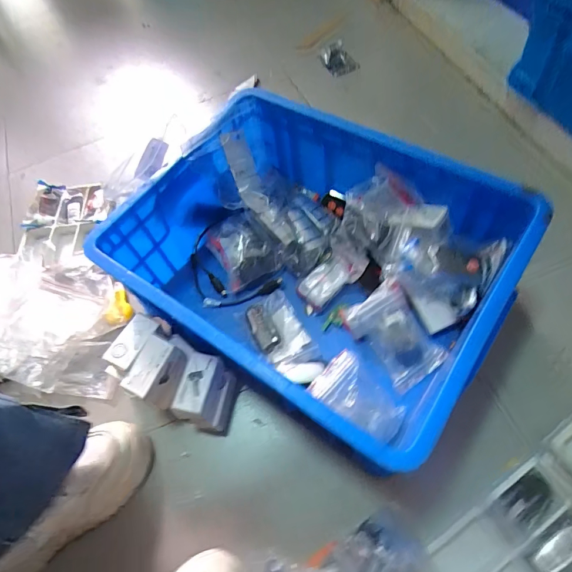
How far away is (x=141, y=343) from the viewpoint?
18.85 inches

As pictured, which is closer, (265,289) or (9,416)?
(9,416)

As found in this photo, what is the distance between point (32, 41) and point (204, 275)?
1.049 meters

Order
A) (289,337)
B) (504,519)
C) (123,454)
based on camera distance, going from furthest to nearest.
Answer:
(289,337) → (123,454) → (504,519)

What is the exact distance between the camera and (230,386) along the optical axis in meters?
0.520

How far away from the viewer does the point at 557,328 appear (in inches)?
20.84

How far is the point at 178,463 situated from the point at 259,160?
0.452 m

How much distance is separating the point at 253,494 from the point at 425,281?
0.333 metres

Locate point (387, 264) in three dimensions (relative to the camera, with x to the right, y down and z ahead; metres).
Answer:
(0.133, -0.028, 0.523)

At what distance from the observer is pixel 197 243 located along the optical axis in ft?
2.073

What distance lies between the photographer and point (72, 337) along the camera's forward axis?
55.7cm

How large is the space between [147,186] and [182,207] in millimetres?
78

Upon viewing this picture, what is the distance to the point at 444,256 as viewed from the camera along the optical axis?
49.1cm

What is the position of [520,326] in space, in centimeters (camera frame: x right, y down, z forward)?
(30.3, 5.2, 51.8)

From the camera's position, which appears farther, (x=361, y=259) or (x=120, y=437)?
(x=361, y=259)

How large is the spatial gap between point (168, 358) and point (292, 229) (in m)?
0.252

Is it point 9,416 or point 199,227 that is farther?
point 199,227

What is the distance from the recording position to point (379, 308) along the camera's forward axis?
518 mm

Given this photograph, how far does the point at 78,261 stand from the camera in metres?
0.618

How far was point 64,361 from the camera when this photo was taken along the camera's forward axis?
0.550 metres

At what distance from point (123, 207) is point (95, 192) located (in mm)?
262

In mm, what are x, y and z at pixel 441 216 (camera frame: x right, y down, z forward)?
(191, -85, 493)

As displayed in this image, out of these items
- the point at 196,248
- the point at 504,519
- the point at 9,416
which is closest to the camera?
the point at 9,416
